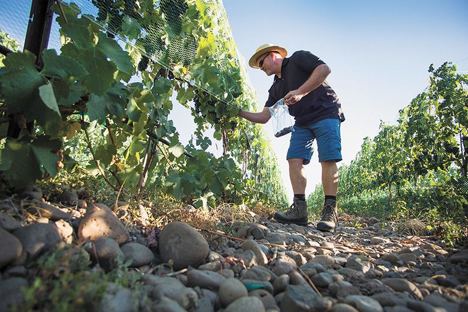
Prompt: I'm about to grab the plastic sample bag. How wide is it?
Response: 0.17 metres

Prompt: how far apart the straw hat @ x=264, y=51 and the plastic sample bag @ x=281, y=119
Response: 0.63 metres

Prompt: What's the overall length of the straw hat?
Response: 0.31 metres

Prompt: What is the length of the plastic sample bag at its widest or tallest, whichever is longer?
Response: 0.31 metres

